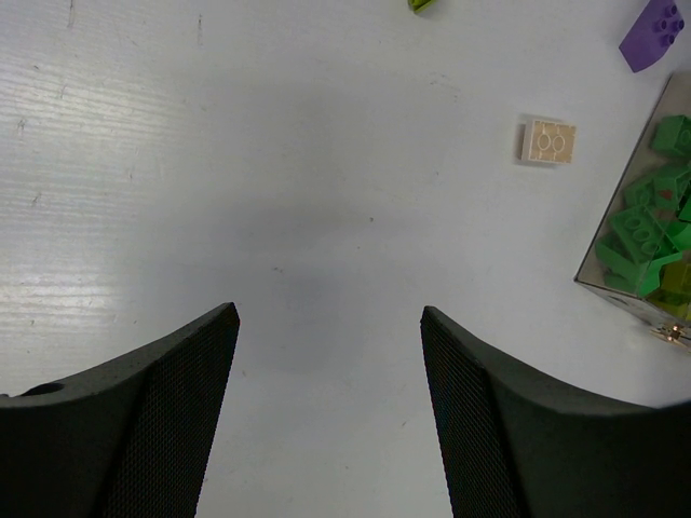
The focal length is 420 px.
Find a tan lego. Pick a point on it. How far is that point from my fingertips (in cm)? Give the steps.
Where the fingertips would meet: at (327, 312), depth ≈ 14.9 cm
Tan lego: at (547, 140), depth ≈ 33.1 cm
Ahead = object depth − fingertip depth = 33.1 − 14.9 = 18.2 cm
Right of the fingertips ≈ 16.7 cm
Down from the fingertips ≈ -11.3 cm
Total distance = √(ahead² + right² + down²) = √(18.2² + 16.7² + (-11.3)²) = 27.2 cm
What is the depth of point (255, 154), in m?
0.268
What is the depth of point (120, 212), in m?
0.245
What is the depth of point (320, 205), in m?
0.290
